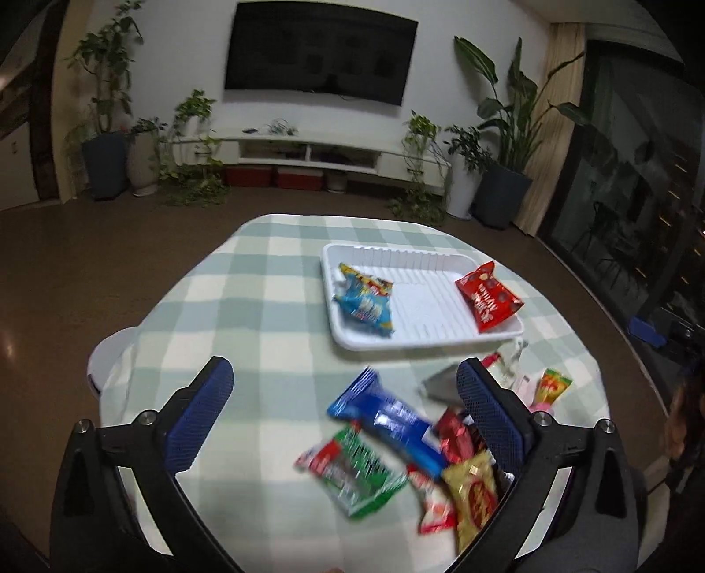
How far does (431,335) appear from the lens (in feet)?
1.13

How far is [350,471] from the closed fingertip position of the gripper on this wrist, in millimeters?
129

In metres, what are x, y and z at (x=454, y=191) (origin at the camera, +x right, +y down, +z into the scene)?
(0.924, -0.782, 2.085)

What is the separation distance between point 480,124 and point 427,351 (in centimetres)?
242.1

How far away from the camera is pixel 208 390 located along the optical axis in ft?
0.27

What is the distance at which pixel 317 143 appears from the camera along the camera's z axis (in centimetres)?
173.8

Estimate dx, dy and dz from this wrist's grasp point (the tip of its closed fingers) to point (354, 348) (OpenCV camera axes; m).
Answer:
(0.010, 0.032, 0.147)

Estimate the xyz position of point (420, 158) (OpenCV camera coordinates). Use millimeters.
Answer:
(592, -998, 1942)

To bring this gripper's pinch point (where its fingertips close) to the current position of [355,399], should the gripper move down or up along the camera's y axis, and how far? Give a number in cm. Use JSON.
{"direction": "down", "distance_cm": 7.1}

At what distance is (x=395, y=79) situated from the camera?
5.220ft

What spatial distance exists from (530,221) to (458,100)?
1379 millimetres

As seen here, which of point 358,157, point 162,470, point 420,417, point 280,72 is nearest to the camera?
point 162,470

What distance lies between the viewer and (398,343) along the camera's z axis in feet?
0.95

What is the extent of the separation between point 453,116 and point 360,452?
2.47 meters

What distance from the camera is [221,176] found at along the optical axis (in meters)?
1.89

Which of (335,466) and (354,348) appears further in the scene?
(354,348)

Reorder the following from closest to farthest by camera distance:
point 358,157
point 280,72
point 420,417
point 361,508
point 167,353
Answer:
point 361,508 → point 420,417 → point 167,353 → point 280,72 → point 358,157

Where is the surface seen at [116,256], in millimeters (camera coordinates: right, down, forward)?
(-1296, -158, 1123)

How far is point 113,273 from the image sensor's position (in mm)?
1024

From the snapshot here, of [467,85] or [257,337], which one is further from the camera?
[467,85]

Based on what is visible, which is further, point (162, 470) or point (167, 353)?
point (167, 353)

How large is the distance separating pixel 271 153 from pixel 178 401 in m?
2.17

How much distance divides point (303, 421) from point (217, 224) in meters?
1.58

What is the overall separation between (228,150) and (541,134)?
2.74 meters

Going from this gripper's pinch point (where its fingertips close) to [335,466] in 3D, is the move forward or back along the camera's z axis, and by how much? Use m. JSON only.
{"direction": "forward", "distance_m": 0.055}

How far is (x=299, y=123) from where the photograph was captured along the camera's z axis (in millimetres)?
1803

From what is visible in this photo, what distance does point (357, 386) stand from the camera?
0.25 m
